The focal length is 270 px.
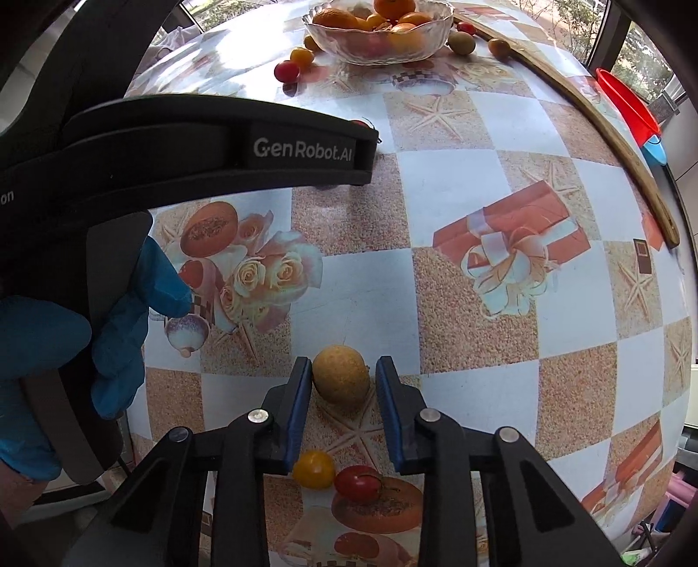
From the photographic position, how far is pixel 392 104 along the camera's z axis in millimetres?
150

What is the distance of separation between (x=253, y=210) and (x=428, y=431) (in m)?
0.154

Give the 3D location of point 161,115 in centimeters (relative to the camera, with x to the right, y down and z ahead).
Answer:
(-3.0, -3.0, 2.9)

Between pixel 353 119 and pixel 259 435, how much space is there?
0.613ft

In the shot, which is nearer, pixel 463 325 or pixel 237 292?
pixel 463 325

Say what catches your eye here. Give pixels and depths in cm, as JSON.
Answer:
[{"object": "table", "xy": [459, 182], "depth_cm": 13.3}]

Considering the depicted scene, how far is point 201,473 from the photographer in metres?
0.062

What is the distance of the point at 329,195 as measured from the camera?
0.487 ft

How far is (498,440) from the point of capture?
0.062m

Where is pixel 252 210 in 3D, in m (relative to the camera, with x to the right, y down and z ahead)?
(-0.057, -0.056, 0.158)

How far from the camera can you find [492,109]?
0.134 m

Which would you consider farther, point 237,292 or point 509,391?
point 237,292

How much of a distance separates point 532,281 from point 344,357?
4.14 inches

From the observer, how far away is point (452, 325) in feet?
0.404

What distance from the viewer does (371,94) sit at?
0.156 metres

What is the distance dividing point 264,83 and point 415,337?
253 millimetres

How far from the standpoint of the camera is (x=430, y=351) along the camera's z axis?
0.124 meters

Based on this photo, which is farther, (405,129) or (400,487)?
(405,129)
